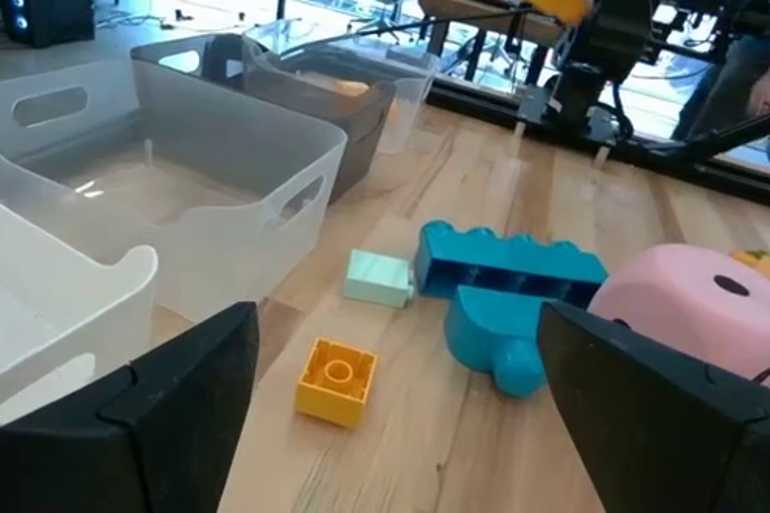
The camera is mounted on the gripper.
What depth does the camera see the studded blue plastic brick at (490, 321) at in millimetres?
Approx. 279 mm
So is the studded blue plastic brick at (490, 321) left of the fingers, or right of them?
Right
